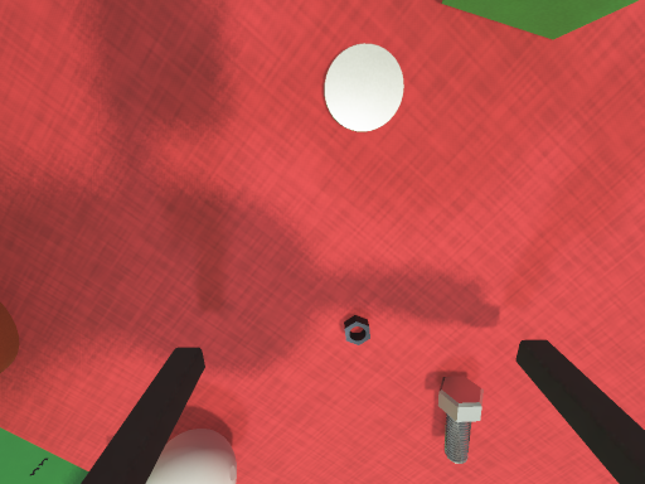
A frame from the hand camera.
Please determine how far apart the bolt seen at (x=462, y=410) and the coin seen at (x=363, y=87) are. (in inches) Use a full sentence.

The bolt seen at (x=462, y=410) and the coin seen at (x=363, y=87) sit about 4.8 inches from each other.

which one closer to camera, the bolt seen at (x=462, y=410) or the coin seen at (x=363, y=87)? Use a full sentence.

Between the coin seen at (x=363, y=87) and the bolt seen at (x=462, y=410), the nearer to the camera turns out to be the coin.

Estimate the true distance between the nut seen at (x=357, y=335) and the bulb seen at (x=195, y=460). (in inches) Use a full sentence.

A string stretched from the nut seen at (x=357, y=335) to the bulb seen at (x=195, y=460) would measure 3.1 inches.

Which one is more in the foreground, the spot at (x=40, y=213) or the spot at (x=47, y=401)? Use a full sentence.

Between the spot at (x=40, y=213) and the spot at (x=47, y=401), the one that comes first in depth is the spot at (x=40, y=213).

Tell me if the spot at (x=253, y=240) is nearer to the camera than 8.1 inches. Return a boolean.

true

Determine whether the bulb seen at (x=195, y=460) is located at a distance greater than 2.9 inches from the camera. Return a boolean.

true

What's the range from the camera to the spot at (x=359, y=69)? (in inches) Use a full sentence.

Seen from the camera, the spot at (x=359, y=69) lies at a depth of 3.6 inches.

